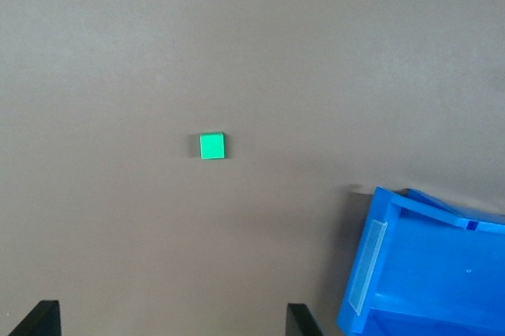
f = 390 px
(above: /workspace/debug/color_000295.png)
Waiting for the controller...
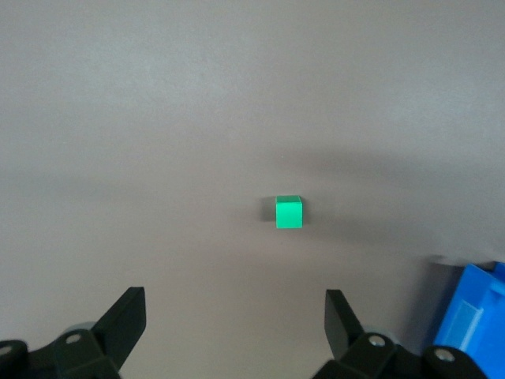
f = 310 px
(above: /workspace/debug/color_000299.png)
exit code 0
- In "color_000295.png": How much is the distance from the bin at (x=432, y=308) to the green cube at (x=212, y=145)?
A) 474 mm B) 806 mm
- A
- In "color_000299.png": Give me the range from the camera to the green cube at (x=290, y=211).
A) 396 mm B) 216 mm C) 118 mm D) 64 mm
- A
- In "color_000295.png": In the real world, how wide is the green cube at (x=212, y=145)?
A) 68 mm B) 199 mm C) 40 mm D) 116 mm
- C
